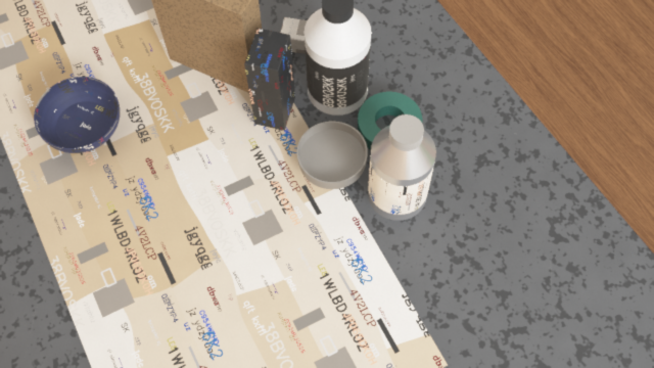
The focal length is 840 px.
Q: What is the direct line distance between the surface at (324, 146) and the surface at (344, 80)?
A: 77 millimeters
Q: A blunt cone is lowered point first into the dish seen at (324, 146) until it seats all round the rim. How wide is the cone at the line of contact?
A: 69 millimeters
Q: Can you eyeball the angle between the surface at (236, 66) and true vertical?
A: 0 degrees
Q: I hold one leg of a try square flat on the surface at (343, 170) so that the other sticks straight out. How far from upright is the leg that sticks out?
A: 0 degrees
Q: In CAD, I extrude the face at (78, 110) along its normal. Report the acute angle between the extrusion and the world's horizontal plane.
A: 90 degrees
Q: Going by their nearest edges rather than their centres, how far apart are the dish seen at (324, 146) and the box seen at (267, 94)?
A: 24 millimeters
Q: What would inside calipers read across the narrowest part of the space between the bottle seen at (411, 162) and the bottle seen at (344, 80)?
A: 77 millimeters
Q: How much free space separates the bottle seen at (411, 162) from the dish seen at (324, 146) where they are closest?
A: 11 millimeters
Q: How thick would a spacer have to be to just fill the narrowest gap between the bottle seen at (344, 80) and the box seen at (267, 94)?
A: 14 millimeters
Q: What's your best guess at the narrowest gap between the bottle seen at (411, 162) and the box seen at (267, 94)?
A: 107 millimeters
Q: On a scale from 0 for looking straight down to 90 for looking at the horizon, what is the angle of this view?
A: 26 degrees
